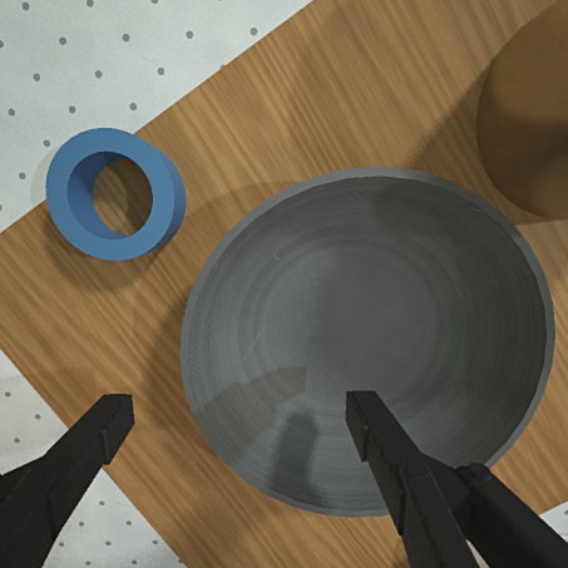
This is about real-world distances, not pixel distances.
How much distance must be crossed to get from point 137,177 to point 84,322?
7.1 cm

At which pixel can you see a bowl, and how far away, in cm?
(365, 320), 15.3 cm

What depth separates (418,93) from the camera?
13.8 cm

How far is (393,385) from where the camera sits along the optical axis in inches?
6.31

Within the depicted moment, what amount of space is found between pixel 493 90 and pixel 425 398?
127 millimetres

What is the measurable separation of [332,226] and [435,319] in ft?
0.205

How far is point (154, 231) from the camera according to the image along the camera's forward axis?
0.410 ft

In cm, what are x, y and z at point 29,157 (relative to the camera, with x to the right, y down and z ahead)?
(-10.7, -5.4, 13.5)

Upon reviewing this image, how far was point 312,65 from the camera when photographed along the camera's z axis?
0.133 meters

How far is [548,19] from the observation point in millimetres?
114

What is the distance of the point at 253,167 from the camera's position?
0.460 feet

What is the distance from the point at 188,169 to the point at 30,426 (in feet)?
0.485

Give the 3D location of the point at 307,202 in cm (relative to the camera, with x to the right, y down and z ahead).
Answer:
(0.8, -2.9, 12.1)

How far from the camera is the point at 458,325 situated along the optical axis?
0.149 metres

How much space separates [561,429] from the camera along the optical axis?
17.4 centimetres
